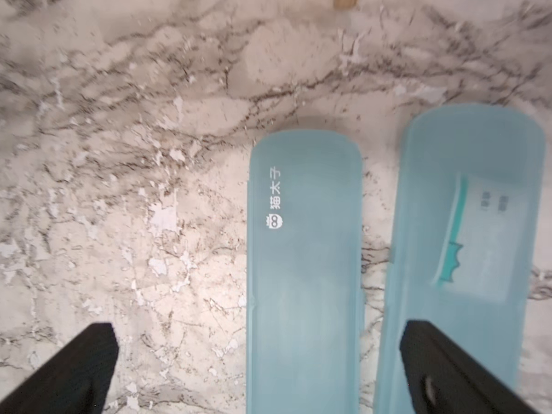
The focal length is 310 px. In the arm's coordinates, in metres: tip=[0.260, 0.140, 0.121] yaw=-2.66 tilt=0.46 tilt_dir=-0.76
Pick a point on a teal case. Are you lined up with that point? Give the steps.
Teal case: at (304, 185)
Going straight down, the gripper lands at: (278, 243)
Gap right in the image ≈ 0.016 m
Gap up in the image ≈ 0.037 m
Image right, in the arm's axes = (cos(yaw), sin(yaw)) = (cos(-2.66), sin(-2.66)) = (-0.886, -0.463)
Image up, in the arm's axes = (-sin(yaw), cos(yaw)) = (0.463, -0.886)
Move = gap right × image right + gap up × image up = 0.016 × (-0.886, -0.463) + 0.037 × (0.463, -0.886) = (0.003, -0.040) m
New position = tip + move = (0.260, 0.140) + (0.003, -0.040) = (0.263, 0.100) m
Length of the move = √(0.003² + (-0.040)²) = 0.040 m
Lined up (within 0.02 m)? 0.040 ≥ 0.02, so no
